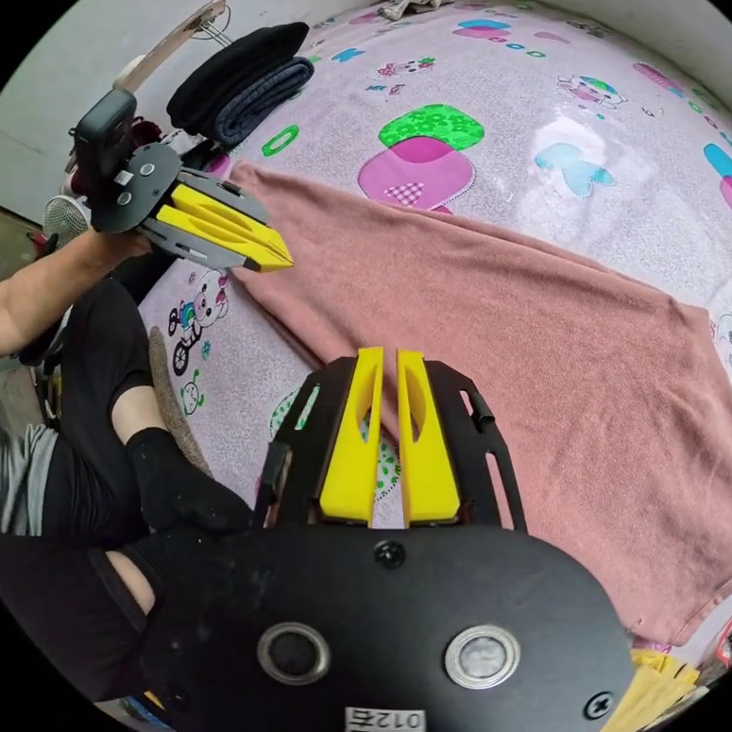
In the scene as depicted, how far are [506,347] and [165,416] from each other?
1.582 feet

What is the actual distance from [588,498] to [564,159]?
15.41 inches

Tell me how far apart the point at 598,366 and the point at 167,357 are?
2.077 feet

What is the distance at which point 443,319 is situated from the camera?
22.9 cm

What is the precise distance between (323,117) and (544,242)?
1.595 feet

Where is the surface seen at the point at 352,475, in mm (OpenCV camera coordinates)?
(-4, 30, 70)

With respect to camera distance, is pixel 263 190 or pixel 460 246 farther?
pixel 263 190

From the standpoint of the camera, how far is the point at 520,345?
203 mm

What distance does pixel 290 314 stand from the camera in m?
0.29

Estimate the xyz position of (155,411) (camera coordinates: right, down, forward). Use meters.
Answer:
(-0.355, 0.080, 0.365)

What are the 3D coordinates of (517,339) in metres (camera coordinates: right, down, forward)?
(0.130, -0.022, 0.205)

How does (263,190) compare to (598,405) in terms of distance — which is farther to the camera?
(263,190)

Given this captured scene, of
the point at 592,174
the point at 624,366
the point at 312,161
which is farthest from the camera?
the point at 312,161

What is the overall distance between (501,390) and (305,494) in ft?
0.63

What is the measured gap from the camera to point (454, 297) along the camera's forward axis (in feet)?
0.75

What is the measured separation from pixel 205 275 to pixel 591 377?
560 mm

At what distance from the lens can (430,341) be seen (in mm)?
227

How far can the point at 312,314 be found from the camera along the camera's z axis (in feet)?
0.90

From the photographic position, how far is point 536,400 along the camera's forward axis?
0.634 feet

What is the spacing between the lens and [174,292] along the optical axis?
0.45m

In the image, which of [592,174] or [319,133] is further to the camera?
[319,133]

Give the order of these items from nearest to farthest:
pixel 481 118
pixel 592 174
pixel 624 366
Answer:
pixel 624 366 < pixel 592 174 < pixel 481 118

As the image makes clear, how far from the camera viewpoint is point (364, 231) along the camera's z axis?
0.28m
